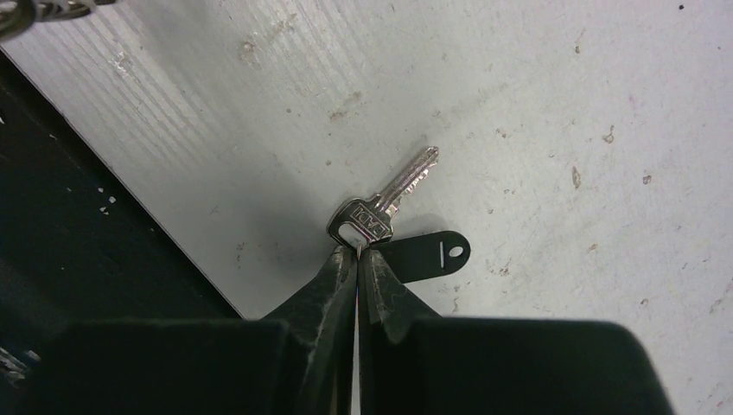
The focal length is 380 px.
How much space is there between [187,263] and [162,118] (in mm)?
52

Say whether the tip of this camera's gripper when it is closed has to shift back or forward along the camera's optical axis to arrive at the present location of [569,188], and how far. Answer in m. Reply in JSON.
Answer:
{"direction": "forward", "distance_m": 0.025}

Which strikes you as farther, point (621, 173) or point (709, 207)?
point (709, 207)

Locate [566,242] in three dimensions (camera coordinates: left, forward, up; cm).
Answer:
(-10.0, 18.4, -1.8)

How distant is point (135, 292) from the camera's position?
0.135 m

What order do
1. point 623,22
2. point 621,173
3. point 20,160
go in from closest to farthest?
point 20,160, point 623,22, point 621,173

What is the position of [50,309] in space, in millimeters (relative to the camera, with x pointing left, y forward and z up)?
(109, 129, -36)

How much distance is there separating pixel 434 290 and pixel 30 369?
0.158 metres

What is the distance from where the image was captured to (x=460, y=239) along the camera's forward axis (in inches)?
6.40

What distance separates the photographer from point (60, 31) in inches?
4.18

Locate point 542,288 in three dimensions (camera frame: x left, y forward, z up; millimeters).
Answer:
(-91, 189, -41)

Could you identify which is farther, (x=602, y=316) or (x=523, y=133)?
(x=602, y=316)

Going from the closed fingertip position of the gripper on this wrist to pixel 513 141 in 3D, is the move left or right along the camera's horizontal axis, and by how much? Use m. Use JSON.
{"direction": "right", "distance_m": 0.066}

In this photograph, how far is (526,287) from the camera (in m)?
0.186

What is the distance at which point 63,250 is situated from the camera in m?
0.124

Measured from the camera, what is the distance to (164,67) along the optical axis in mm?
116

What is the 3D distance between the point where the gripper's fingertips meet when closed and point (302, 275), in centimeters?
2.3

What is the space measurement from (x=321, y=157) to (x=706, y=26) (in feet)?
0.598

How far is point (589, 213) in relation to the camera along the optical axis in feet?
0.598

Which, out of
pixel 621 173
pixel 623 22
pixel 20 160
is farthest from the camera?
pixel 621 173

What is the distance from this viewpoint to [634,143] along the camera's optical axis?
17.6cm

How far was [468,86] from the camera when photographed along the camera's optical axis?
5.70 inches

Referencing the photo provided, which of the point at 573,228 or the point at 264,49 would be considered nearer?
the point at 264,49

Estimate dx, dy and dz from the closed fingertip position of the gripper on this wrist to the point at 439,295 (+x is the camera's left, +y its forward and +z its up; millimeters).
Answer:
(-38, 24, -23)

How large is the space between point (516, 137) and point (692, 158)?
0.358 ft

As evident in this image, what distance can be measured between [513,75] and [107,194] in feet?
0.507

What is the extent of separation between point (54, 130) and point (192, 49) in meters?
0.049
